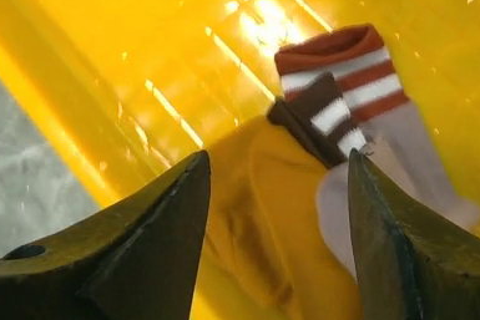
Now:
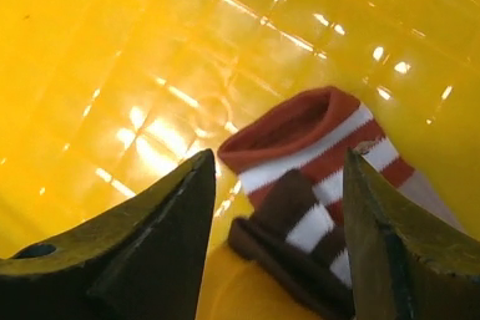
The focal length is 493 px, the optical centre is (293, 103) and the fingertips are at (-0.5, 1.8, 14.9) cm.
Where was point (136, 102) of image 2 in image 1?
[219, 9]
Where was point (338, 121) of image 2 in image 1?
[367, 50]
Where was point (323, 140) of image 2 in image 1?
[353, 62]
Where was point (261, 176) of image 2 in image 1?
[302, 76]
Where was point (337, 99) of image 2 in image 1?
[370, 36]
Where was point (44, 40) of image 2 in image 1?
out of view
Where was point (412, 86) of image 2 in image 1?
[421, 44]
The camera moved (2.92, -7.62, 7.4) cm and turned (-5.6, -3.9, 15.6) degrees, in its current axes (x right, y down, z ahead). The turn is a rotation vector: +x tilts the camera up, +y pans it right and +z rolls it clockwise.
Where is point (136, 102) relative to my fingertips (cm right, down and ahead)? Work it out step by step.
In image 1: (219, 9)
Lens distortion: small
Without the rotation = (219, 9) rotated by (5.6, 3.9, -15.6) degrees = (222, -21)
Shift in y = -21 - 102 = -123 px
Pixels from centre = -21 - 103 = -124 px
Depth = (focal length · move down - pixels from centre · move ahead) / shift = (493 · (-7.62) - (-124) · 7.4) / (-123) = (-3756.66 - (-917.6)) / (-123) = -2839.06 / (-123) = 23.1 cm
Right of the camera = (x - centre x) · depth / focal length = (136 - 293) · 23.1 / 493 = -7.4 cm
Down from the camera = (y - centre y) · depth / focal length = (102 - 103) · 23.1 / 493 = 0.0 cm
From the fingertips = (right, down, depth) - fingertips = (-7.4, 0.0, 23.1) - (-0.5, 1.8, 14.9) = (-6.9, -1.8, 8.2) cm
Would the fingertips close on that exact spot? no
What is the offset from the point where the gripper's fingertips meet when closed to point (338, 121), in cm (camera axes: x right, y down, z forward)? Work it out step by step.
In image 1: (367, 50)
Lens distortion: small
Without the rotation = (367, 50) rotated by (5.6, 3.9, -15.6) degrees = (379, -23)
Shift in y = -23 - 121 = -144 px
Pixels from centre = -23 - 103 = -126 px
Depth = (focal length · move down - pixels from centre · move ahead) / shift = (493 · (-7.62) - (-126) · 7.4) / (-144) = (-3756.66 - (-932.4)) / (-144) = -2824.26 / (-144) = 19.6 cm
Right of the camera = (x - centre x) · depth / focal length = (338 - 293) · 19.6 / 493 = 1.8 cm
Down from the camera = (y - centre y) · depth / focal length = (121 - 103) · 19.6 / 493 = 0.7 cm
From the fingertips = (right, down, depth) - fingertips = (1.8, 0.7, 19.6) - (-0.5, 1.8, 14.9) = (2.3, -1.1, 4.7) cm
Would the fingertips close on that exact spot? no
